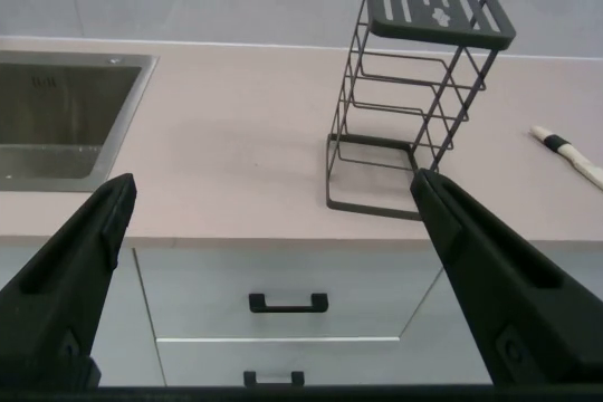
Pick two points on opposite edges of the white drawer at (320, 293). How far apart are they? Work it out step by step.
True size ≈ 35.6 cm
Edge pixels: (146, 293), (426, 293)
Size in pixels = 426 − 146 = 280 px
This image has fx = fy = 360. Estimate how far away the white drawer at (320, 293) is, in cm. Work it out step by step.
Distance from the camera = focal length × true size / size in pixels = 360 × 35.6 / 280 = 45.8 cm
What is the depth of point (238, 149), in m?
0.483
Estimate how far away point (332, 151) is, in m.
0.487
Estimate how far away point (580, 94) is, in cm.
70.0
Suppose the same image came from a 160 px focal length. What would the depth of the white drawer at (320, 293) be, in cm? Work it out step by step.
Distance from the camera = focal length × true size / size in pixels = 160 × 35.6 / 280 = 20.3 cm
